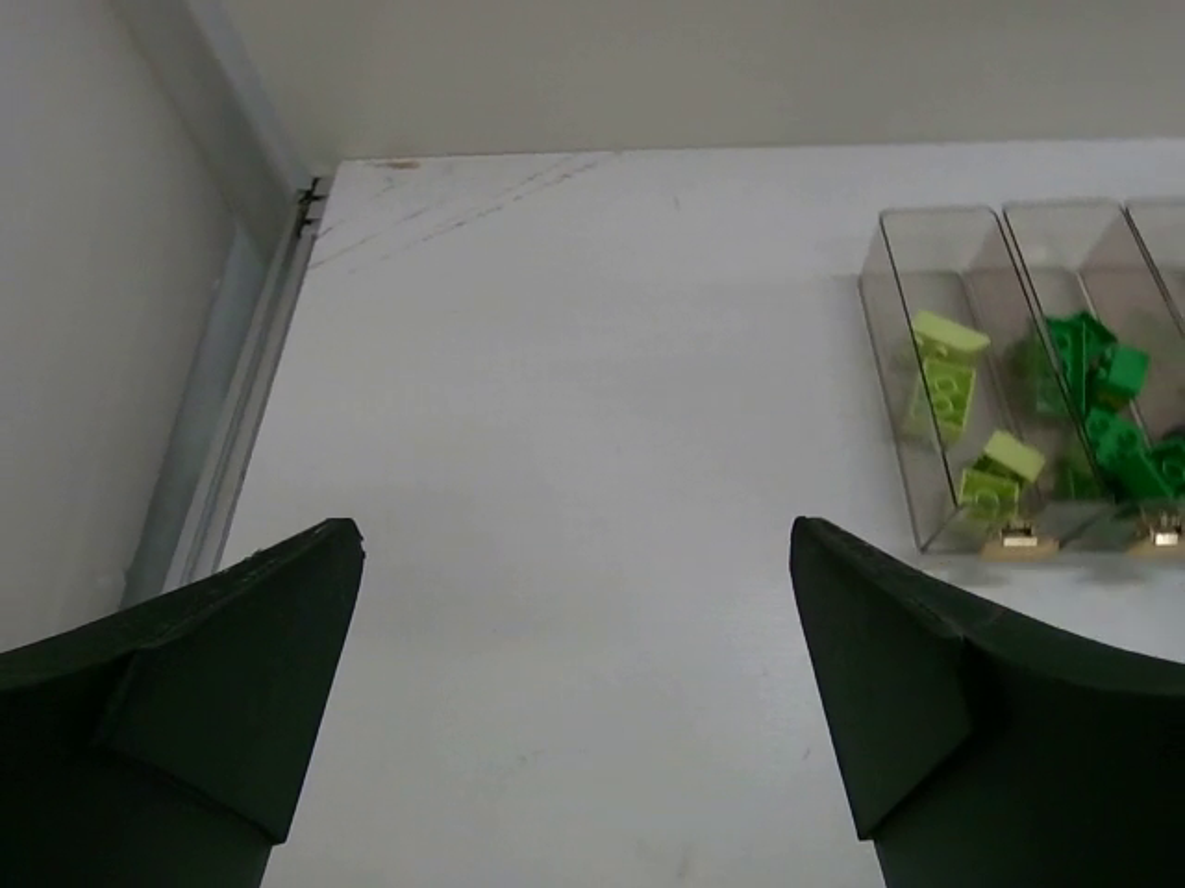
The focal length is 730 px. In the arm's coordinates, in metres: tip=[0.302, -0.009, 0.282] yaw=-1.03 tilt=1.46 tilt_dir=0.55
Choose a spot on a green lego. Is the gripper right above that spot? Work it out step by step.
Green lego: pixel (1121, 374)
Going straight down, the gripper lands at: (613, 765)
Gap right in the picture ≈ 0.316 m
Gap up in the picture ≈ 0.212 m
Picture right, in the arm's axes = (cos(yaw), sin(yaw)) = (cos(-1.03), sin(-1.03)) = (0.515, -0.857)
Picture up, in the arm's axes = (-sin(yaw), cos(yaw)) = (0.857, 0.515)
Move = gap right × picture right + gap up × picture up = 0.316 × (0.515, -0.857) + 0.212 × (0.857, 0.515) = (0.344, -0.162) m
Goal = tip + move = (0.302, -0.009) + (0.344, -0.162) = (0.646, -0.171) m
Length of the move = √(0.344² + (-0.162)²) = 0.380 m
Lined up (within 0.02 m)? 0.380 ≥ 0.02, so no
